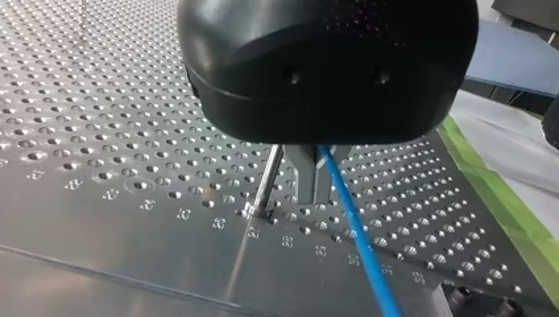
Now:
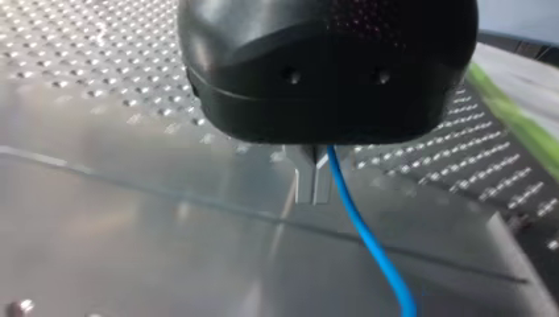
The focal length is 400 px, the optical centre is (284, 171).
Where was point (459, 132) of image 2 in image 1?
[417, 189]
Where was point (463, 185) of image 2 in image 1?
[411, 251]
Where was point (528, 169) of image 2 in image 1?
[481, 231]
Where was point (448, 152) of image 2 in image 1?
[402, 212]
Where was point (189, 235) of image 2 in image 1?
out of view
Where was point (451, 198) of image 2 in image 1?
[398, 266]
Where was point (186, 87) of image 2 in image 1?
[139, 144]
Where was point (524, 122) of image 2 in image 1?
[486, 176]
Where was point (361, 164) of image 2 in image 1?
[309, 228]
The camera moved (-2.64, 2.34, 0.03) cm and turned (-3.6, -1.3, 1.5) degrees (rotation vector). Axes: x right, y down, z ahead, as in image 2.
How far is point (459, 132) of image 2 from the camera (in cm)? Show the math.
Same point in image 1: (417, 189)
Lens distortion: small
With the camera's turn undone = (417, 189) rotated by (3.6, 1.3, -1.5) degrees = (427, 160)
Disparity in x = 427 - 459 = -32 px
Pixels from centre = 427 - 284 = 143 px
Depth = (focal length * move right - pixels from centre * move ahead) / disparity = (400 * (-2.64) - 143 * 0.03) / (-32) = (-1056 - 4.29) / (-32) = -1060.29 / (-32) = 33.1 cm
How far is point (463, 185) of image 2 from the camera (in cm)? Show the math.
Same point in image 1: (411, 251)
Lens distortion: small
With the camera's turn undone = (411, 251) rotated by (3.6, 1.3, -1.5) degrees = (421, 222)
Disparity in x = 421 - 463 = -42 px
Pixels from centre = 421 - 284 = 137 px
Depth = (focal length * move right - pixels from centre * move ahead) / disparity = (400 * (-2.64) - 137 * 0.03) / (-42) = (-1056 - 4.11) / (-42) = -1060.11 / (-42) = 25.2 cm
